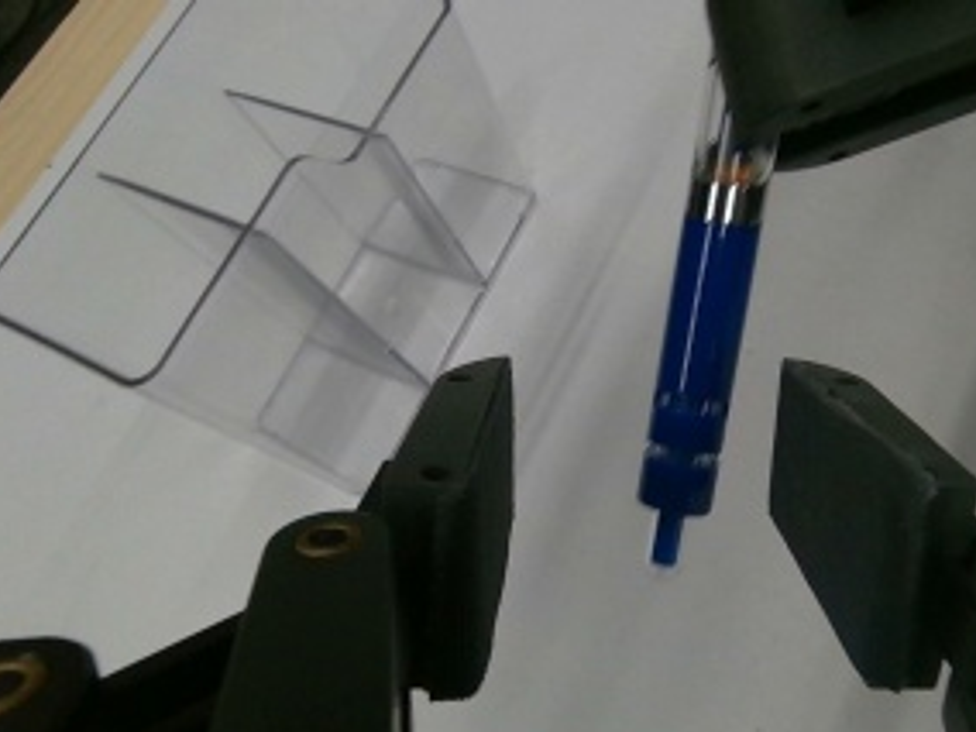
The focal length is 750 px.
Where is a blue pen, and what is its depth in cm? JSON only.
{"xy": [702, 317], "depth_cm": 10.7}
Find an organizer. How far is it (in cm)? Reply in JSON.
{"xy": [252, 262], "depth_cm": 16.7}
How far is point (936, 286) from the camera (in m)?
0.23
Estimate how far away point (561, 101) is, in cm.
28.8
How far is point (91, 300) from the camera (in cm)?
19.5
